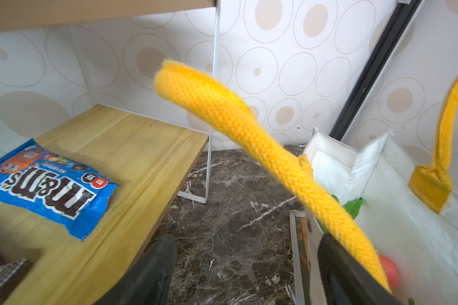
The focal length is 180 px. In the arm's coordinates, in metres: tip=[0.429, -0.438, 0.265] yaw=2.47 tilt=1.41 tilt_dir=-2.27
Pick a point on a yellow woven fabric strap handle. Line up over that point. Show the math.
Yellow woven fabric strap handle: at (431, 181)
Going straight down, the gripper lands at: (223, 302)
Error right in the image ~ 0.202 m
Error up in the image ~ 0.084 m
Image right, in the arm's axes = (cos(yaw), sin(yaw)) = (cos(2.47), sin(2.47)) = (-0.783, 0.622)
Image up, in the arm's axes = (-sin(yaw), cos(yaw)) = (-0.622, -0.783)
Move = error right * image right + error up * image up = 0.202 * (-0.783, 0.622) + 0.084 * (-0.622, -0.783) = (-0.210, 0.060) m
Goal = tip + move = (0.429, -0.438) + (-0.210, 0.060) = (0.219, -0.378) m
Distance to move = sqrt((-0.210)**2 + 0.060**2) = 0.218 m
Lined up already (within 0.02 m)? 0.218 >= 0.02, so no
